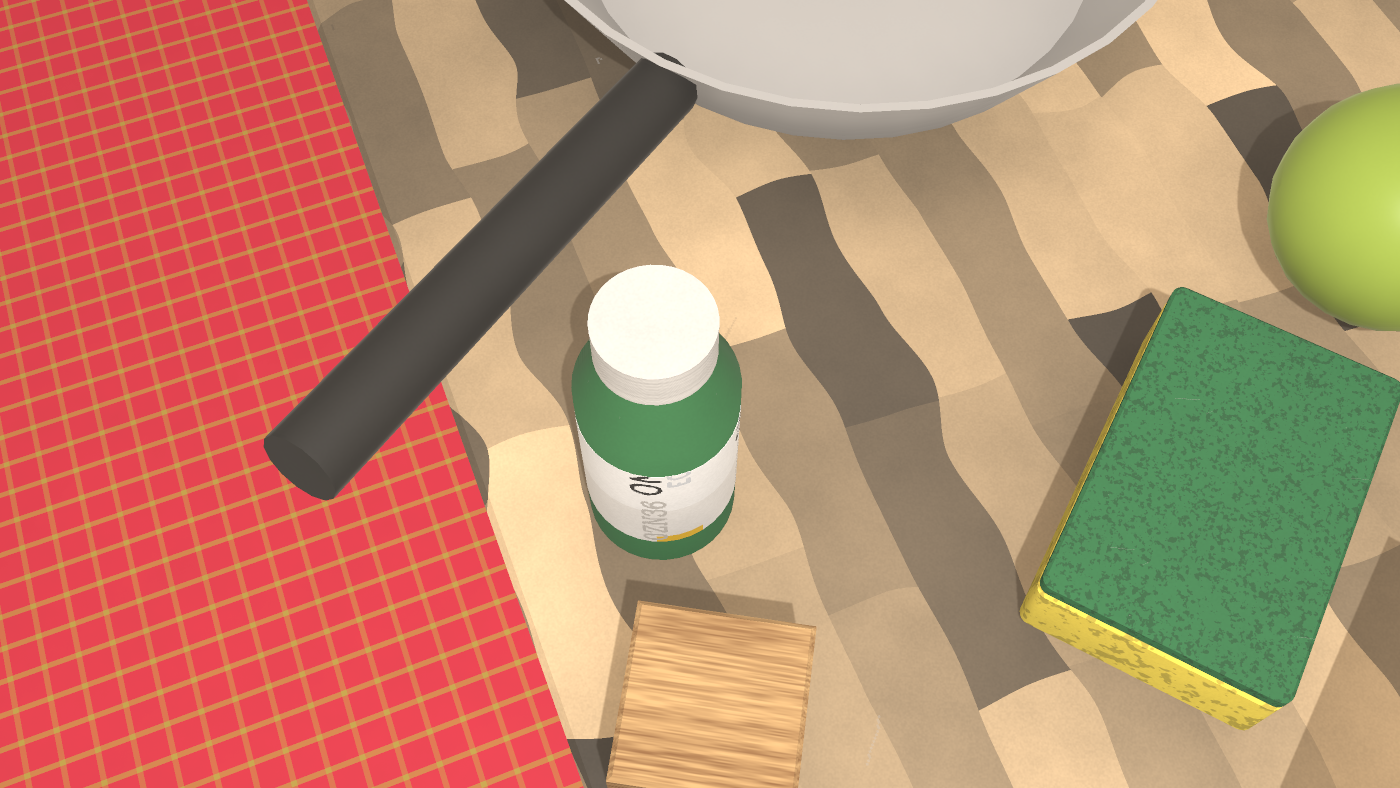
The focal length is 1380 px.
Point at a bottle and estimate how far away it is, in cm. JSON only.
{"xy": [658, 413], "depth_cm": 32.2}
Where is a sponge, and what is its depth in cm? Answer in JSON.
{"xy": [1216, 510], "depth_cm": 36.8}
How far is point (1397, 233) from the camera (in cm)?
37.9
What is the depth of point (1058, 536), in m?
0.374
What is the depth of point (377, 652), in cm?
115.6
